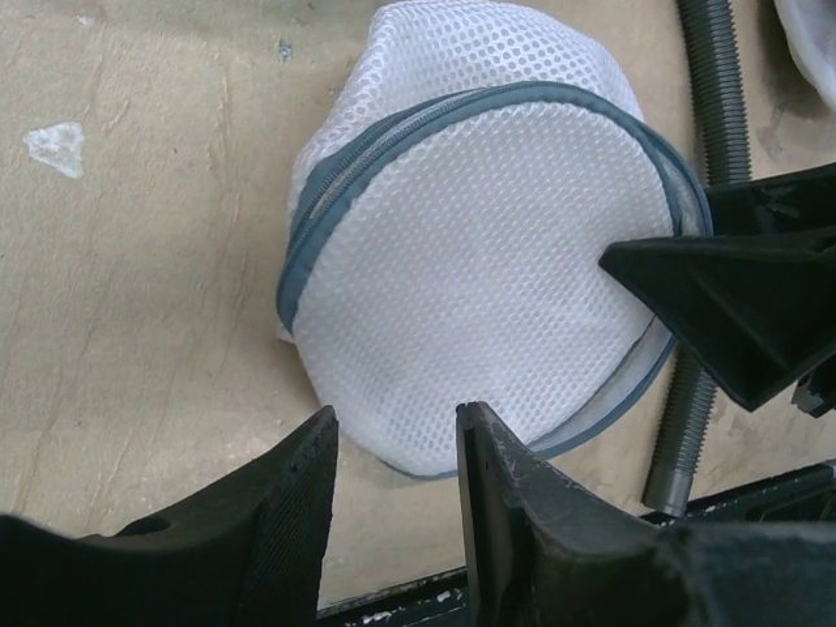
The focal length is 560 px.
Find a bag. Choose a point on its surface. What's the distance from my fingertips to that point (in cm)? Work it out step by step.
Where the fingertips would meet: pixel (406, 414), depth ≈ 14.8 cm
Bag: pixel (486, 166), depth ≈ 18.1 cm
Ahead = object depth − fingertip depth = 18.1 − 14.8 = 3.3 cm
Right of the fingertips ≈ 2.4 cm
Down from the fingertips ≈ -7.4 cm
Distance = √(ahead² + right² + down²) = √(3.3² + 2.4² + (-7.4)²) = 8.5 cm
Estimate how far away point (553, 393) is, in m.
0.240
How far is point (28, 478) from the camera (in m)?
0.180
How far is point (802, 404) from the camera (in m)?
0.202
